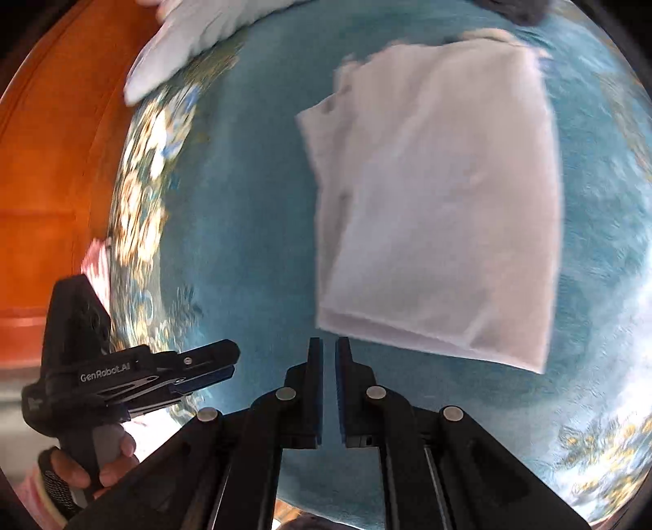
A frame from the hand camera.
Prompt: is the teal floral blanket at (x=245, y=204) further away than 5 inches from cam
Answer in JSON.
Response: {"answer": true}

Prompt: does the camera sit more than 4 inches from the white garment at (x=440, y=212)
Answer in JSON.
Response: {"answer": true}

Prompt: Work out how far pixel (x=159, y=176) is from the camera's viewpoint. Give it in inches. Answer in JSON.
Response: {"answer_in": 12.9}

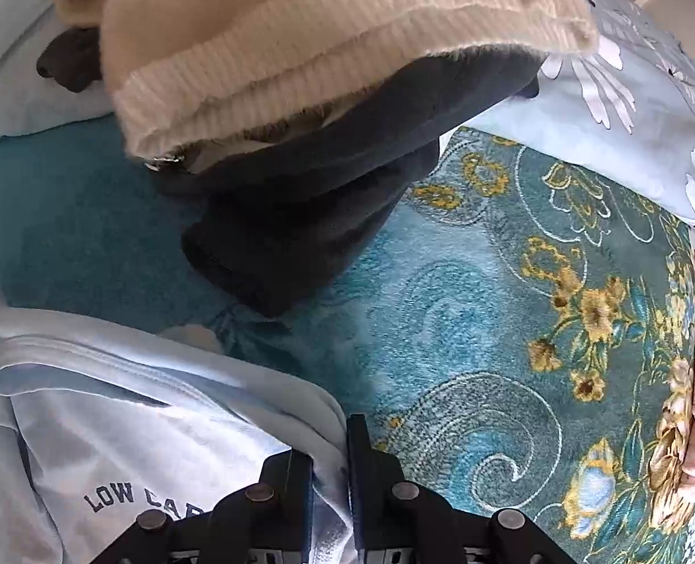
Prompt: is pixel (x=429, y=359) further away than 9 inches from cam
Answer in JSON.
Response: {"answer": false}

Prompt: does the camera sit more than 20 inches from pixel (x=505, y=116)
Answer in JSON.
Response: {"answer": false}

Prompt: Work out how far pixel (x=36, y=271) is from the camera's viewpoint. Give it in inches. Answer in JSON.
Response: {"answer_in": 6.3}

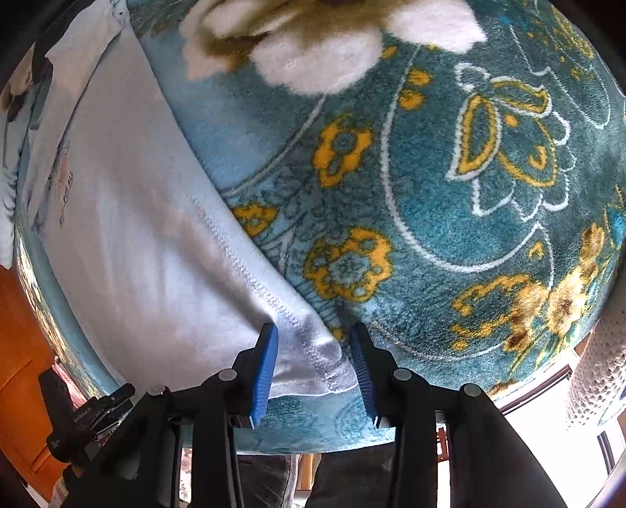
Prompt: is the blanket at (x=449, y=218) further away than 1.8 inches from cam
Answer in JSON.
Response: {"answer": true}

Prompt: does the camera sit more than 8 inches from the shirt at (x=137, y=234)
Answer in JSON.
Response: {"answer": false}

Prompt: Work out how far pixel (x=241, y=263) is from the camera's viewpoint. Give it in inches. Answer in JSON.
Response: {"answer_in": 4.2}

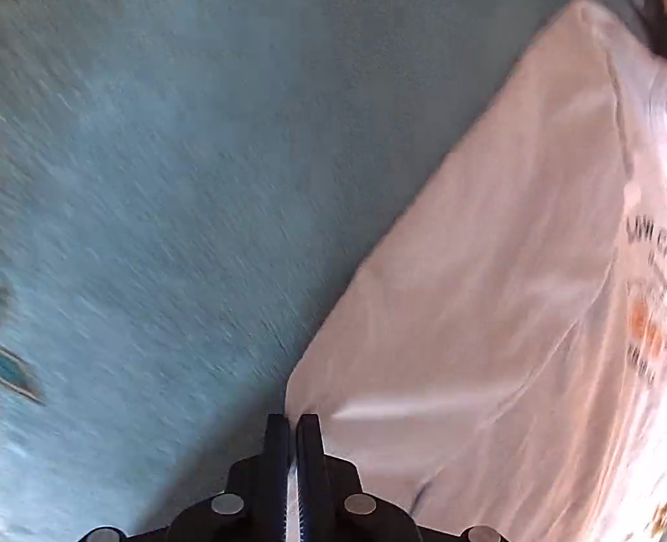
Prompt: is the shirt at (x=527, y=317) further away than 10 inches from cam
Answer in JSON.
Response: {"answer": false}

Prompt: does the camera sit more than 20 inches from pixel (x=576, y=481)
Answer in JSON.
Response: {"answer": false}

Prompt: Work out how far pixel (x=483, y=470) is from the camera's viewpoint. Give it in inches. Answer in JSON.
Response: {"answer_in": 7.0}

